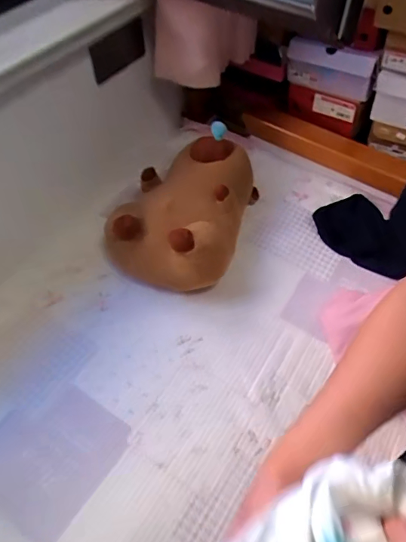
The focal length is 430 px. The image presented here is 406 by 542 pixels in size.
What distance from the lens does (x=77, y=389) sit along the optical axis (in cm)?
89.8

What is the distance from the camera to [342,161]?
122.6cm

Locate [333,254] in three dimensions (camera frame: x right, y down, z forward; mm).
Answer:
(329, -43, 1092)

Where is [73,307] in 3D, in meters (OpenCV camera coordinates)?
(-0.301, 0.085, 1.005)

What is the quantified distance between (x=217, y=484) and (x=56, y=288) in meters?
0.561

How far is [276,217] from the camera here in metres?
1.177

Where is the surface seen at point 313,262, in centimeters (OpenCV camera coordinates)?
(27.8, -2.2, 108.8)

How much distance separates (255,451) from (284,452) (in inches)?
16.20

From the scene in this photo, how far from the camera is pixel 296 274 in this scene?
1.071 metres

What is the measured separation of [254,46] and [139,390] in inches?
38.01

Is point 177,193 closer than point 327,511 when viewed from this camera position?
No

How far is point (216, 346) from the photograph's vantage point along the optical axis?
96.7cm

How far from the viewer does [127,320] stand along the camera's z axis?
1.001 meters

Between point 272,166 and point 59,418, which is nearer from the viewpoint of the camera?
point 59,418

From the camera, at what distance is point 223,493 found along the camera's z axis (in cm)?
80.4

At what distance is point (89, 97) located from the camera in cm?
107.2

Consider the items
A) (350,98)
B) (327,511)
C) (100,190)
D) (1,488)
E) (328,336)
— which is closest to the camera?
(327,511)

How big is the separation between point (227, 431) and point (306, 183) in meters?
0.719

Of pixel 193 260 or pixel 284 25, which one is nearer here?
pixel 193 260

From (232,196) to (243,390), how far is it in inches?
17.07

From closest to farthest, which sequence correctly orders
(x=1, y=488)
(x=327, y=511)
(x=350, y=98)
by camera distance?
(x=327, y=511), (x=1, y=488), (x=350, y=98)

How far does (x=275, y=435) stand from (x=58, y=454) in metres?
0.423

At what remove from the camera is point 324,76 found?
3.816 feet
